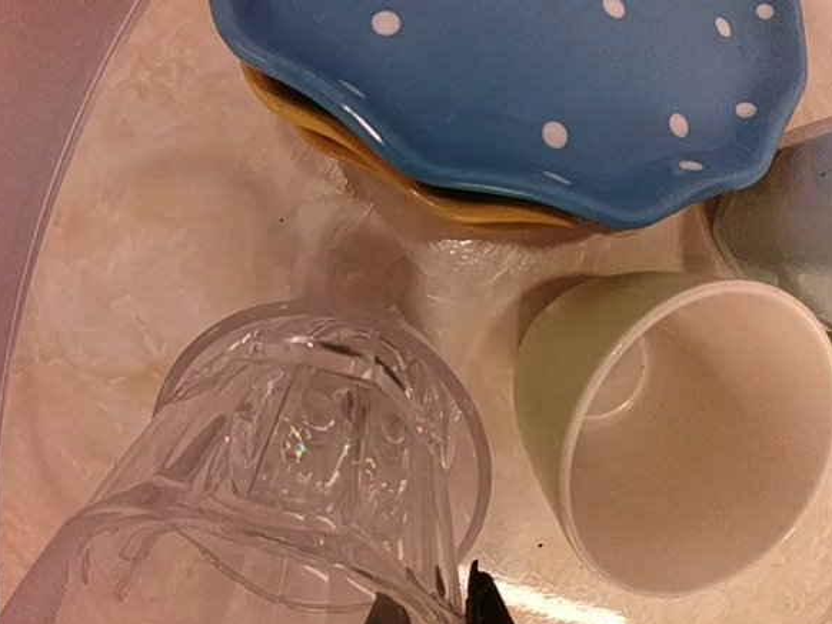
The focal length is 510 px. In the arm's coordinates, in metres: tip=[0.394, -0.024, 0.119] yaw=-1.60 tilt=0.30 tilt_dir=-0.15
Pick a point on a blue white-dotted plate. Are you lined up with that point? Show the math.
Blue white-dotted plate: at (616, 113)
Spot straight below the gripper: (423, 428)
Error right in the picture ≈ 0.053 m
Error up in the picture ≈ 0.107 m
Picture right, in the arm's axes = (cos(yaw), sin(yaw)) = (cos(-1.60), sin(-1.60)) = (-0.029, -1.000)
Picture up, in the arm's axes = (-sin(yaw), cos(yaw)) = (1.000, -0.029)
Move = error right × picture right + error up × picture up = 0.053 × (-0.029, -1.000) + 0.107 × (1.000, -0.029) = (0.105, -0.056) m
New position = tip + move = (0.394, -0.024) + (0.105, -0.056) = (0.499, -0.080) m
Distance to move = √(0.105² + (-0.056)²) = 0.119 m
Lined up (within 0.02 m)? 0.119 ≥ 0.02, so no
